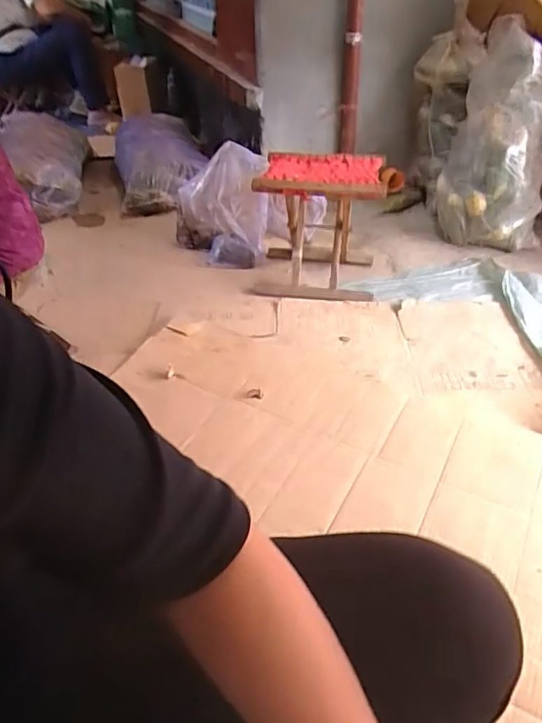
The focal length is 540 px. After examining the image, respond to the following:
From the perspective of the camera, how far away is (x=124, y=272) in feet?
5.659

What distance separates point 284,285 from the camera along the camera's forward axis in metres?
1.532

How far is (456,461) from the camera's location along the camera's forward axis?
98.6cm

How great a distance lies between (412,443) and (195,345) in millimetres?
553

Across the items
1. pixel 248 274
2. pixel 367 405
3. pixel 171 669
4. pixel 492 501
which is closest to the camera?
pixel 171 669

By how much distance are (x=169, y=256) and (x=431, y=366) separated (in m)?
0.944

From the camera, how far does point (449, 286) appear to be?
153.1 cm

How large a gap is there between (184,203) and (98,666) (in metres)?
1.495

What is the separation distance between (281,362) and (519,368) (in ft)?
1.768

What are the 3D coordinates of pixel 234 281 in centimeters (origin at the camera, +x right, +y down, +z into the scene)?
(-10.5, -23.1, 155.4)

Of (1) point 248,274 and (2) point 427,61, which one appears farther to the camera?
(2) point 427,61

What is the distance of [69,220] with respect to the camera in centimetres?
200.4

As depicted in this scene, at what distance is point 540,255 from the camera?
5.668ft

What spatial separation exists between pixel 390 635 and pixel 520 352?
105.1cm

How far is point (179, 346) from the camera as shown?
1261mm

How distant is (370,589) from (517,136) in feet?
5.219

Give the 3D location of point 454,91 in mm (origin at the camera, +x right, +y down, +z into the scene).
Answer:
(634, -931, 1847)

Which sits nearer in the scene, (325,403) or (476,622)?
(476,622)

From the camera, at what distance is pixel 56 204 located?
193.5cm

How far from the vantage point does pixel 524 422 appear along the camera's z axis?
3.519 feet

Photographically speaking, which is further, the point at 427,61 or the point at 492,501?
the point at 427,61

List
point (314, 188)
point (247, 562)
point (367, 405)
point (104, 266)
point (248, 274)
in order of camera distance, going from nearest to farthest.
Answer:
point (247, 562) < point (367, 405) < point (314, 188) < point (248, 274) < point (104, 266)

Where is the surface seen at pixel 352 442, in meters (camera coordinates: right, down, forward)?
(0.156, 0.155, 1.026)
